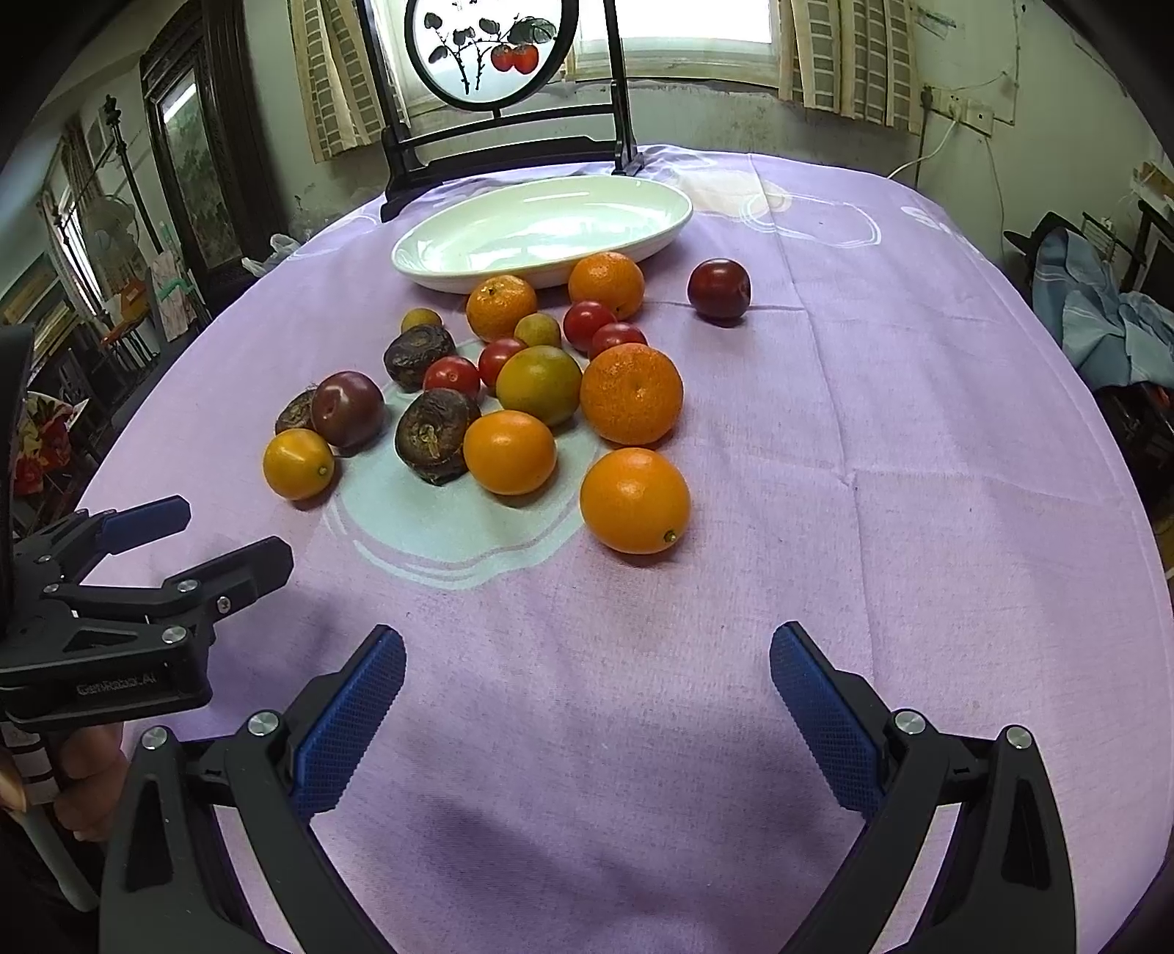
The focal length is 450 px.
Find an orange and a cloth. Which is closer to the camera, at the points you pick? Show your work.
Orange: at (633, 498), depth ≈ 14.8 cm
Cloth: at (588, 770), depth ≈ 12.2 cm
Compare the depths: 12.2 < 14.8
Closer to the camera: cloth
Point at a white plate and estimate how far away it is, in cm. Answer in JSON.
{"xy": [532, 230], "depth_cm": 36.9}
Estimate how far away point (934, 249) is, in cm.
30.6
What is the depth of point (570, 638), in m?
0.150
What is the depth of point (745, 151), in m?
0.841
